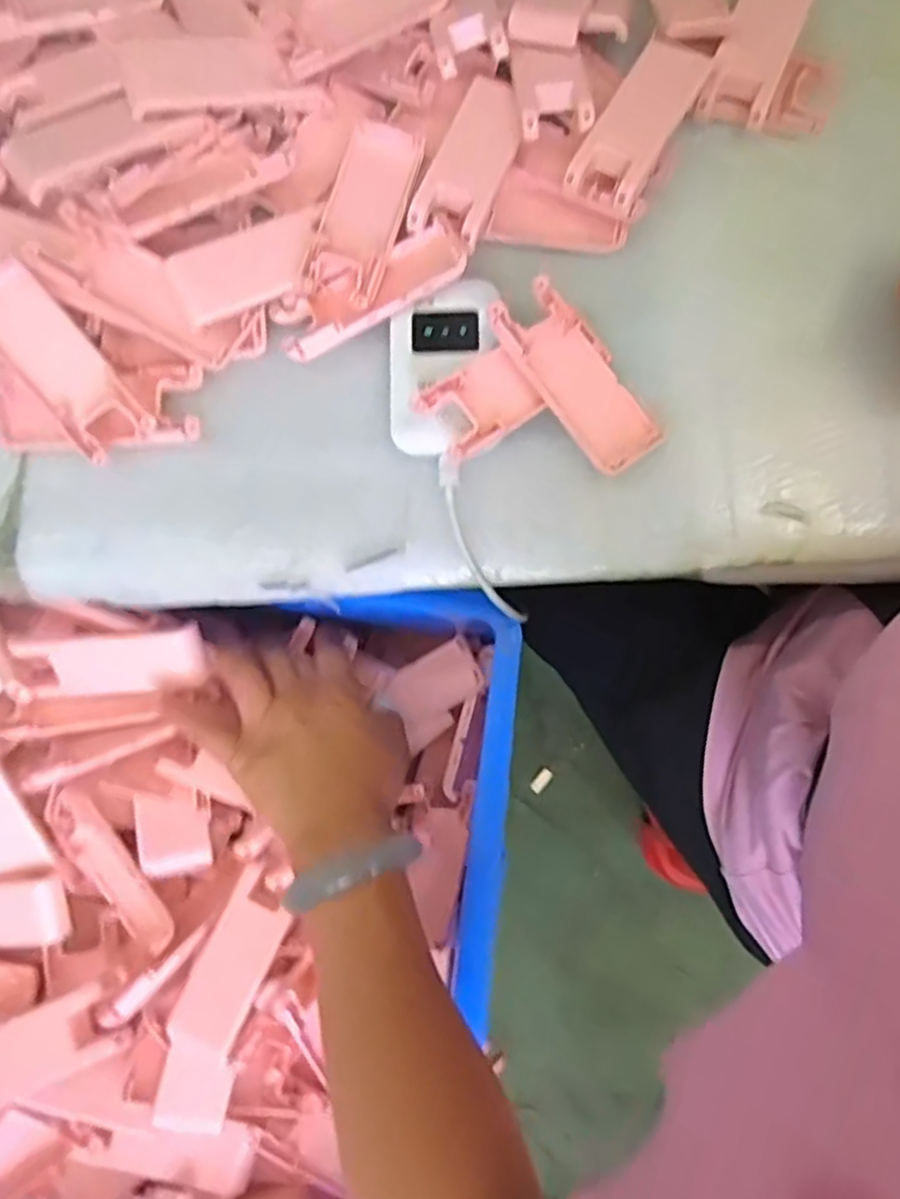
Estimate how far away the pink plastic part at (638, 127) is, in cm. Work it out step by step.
Opposite edges: (681, 43), (592, 201)
True size: about 9.7 cm
Size in pixels = sqrt((681 - 592)^2 + (201 - 43)^2) = 181 px
Focal length: about 750 px
Distance from the camera = focal length * true size / size in pixels = 750 * 9.7 / 181 = 40.2 cm
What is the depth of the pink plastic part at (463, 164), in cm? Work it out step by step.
Opposite edges: (492, 79), (414, 234)
True size: about 9.3 cm
Size in pixels = sqrt((492 - 414)^2 + (234 - 79)^2) = 174 px
Distance from the camera = focal length * true size / size in pixels = 750 * 9.3 / 174 = 40.1 cm
